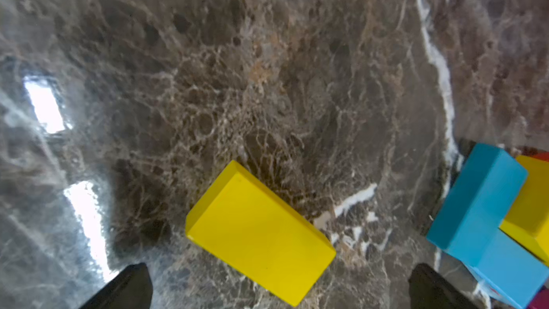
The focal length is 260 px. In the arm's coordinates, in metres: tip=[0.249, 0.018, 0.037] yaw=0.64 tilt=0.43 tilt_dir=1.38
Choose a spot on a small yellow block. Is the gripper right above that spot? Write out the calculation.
Small yellow block: pixel (241, 223)
Where the gripper would land: (265, 253)
Error right in the picture ~ -0.010 m
Error up in the picture ~ 0.014 m
Picture right, in the arm's axes = (cos(yaw), sin(yaw)) = (cos(0.64), sin(0.64)) = (0.802, 0.597)
Picture up, in the arm's axes = (-sin(yaw), cos(yaw)) = (-0.597, 0.802)
Move = error right * picture right + error up * picture up = -0.010 * (0.802, 0.597) + 0.014 * (-0.597, 0.802) = (-0.016, 0.005) m
New position = tip + move = (0.249, 0.018) + (-0.016, 0.005) = (0.233, 0.023) m
Length of the move = sqrt((-0.016)**2 + 0.005**2) = 0.017 m
Lined up (within 0.02 m)? 0.017 < 0.02, so yes
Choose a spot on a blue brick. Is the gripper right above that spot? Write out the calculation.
Blue brick: pixel (480, 198)
Where the gripper would land: (265, 253)
Error right in the picture ~ 0.119 m
Error up in the picture ~ 0.006 m
Picture right, in the arm's axes = (cos(yaw), sin(yaw)) = (cos(0.64), sin(0.64)) = (0.802, 0.597)
Picture up, in the arm's axes = (-sin(yaw), cos(yaw)) = (-0.597, 0.802)
Move = error right * picture right + error up * picture up = 0.119 * (0.802, 0.597) + 0.006 * (-0.597, 0.802) = (0.092, 0.076) m
New position = tip + move = (0.249, 0.018) + (0.092, 0.076) = (0.341, 0.094) m
Length of the move = sqrt(0.092**2 + 0.076**2) = 0.119 m
Lined up (within 0.02 m)? 0.119 >= 0.02, so no
